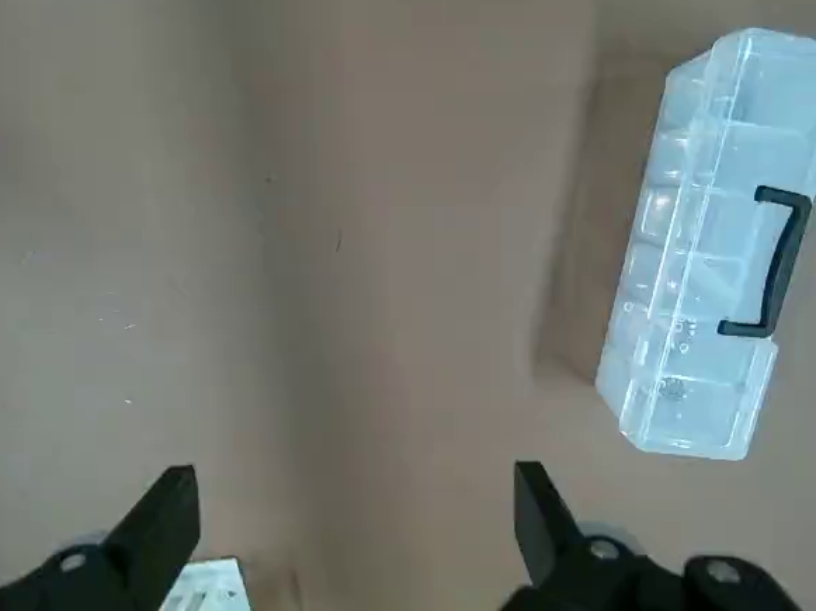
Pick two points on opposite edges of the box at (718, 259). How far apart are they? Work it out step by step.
Physical size ≈ 36.8 cm
Edges: (673, 454), (773, 31)
Apparent size = √((773 − 673)² + (454 − 31)²) = 435 px
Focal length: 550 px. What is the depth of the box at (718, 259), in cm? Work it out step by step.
Distance = focal length × physical size / apparent size = 550 × 36.8 / 435 = 46.5 cm
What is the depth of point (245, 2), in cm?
54.1
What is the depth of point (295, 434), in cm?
62.4
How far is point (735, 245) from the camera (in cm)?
48.3
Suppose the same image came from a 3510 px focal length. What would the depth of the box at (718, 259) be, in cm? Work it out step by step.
Distance = focal length × physical size / apparent size = 3510 × 36.8 / 435 = 296.9 cm
